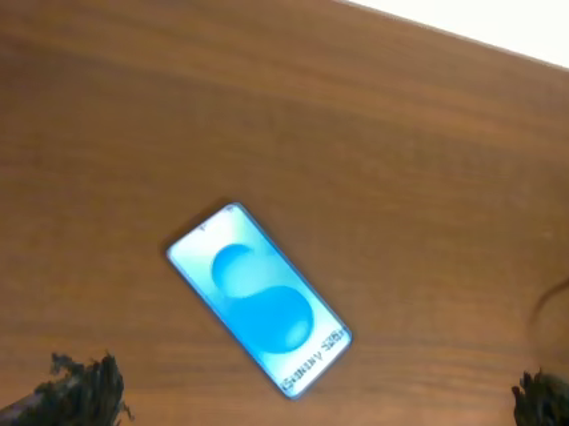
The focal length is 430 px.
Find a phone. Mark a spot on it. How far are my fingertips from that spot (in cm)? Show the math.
Where the fingertips would meet: pixel (324, 393), depth ≈ 9.5 cm
Phone: pixel (279, 318), depth ≈ 35.7 cm
Ahead = object depth - fingertip depth = 35.7 - 9.5 = 26.2 cm
Right of the fingertips ≈ -4.0 cm
Down from the fingertips ≈ 3.1 cm
Distance = sqrt(ahead^2 + right^2 + down^2) = sqrt(26.2^2 + (-4.0)^2 + 3.1^2) = 26.7 cm
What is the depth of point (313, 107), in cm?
44.0
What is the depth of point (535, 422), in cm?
9.1
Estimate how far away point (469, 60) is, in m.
0.530
